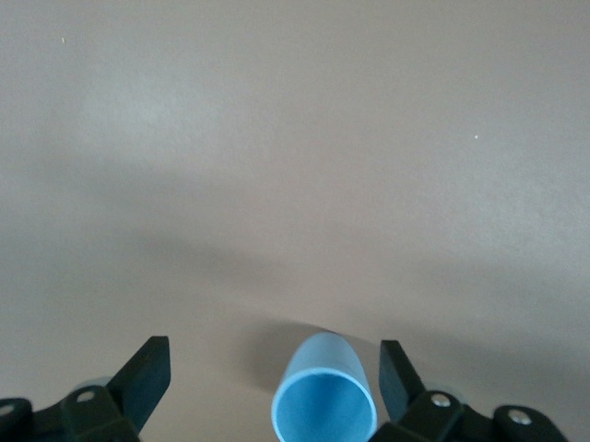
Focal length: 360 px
Comparing point <114, 398> and point <69, 189>, the more distant object is point <69, 189>.
A straight line from point <204, 80> to point <124, 296> would be 10 inches long.
Along the camera's viewing axis, point <204, 80> is 14 inches out.
The depth of point <124, 296> is 15 inches.
The distance from the camera to point <38, 28> is 15 inches.
Seen from the camera, point <327, 205> lies at a depth of 14 inches.
The camera depth at point <83, 294> is 16 inches.
